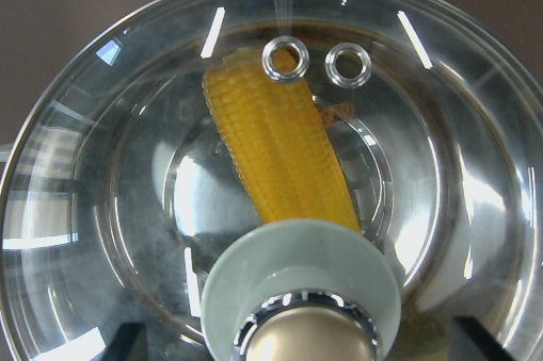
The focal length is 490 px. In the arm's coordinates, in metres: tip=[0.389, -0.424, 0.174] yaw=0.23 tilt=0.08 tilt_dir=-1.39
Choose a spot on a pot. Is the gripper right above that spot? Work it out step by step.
Pot: at (173, 141)
Going straight down, the gripper lands at: (294, 328)
Offset right in the picture ≈ -0.058 m
Offset up in the picture ≈ 0.042 m
Picture right, in the arm's axes = (cos(yaw), sin(yaw)) = (cos(0.23), sin(0.23)) = (0.974, 0.228)
Picture up, in the arm's axes = (-sin(yaw), cos(yaw)) = (-0.228, 0.974)
Move = offset right * picture right + offset up * picture up = -0.058 * (0.974, 0.228) + 0.042 * (-0.228, 0.974) = (-0.066, 0.028) m
Target = tip + move = (0.389, -0.424) + (-0.066, 0.028) = (0.323, -0.396) m
Length of the move = sqrt((-0.066)^2 + 0.028^2) = 0.072 m
Lined up (within 0.02 m)? 0.072 >= 0.02, so no
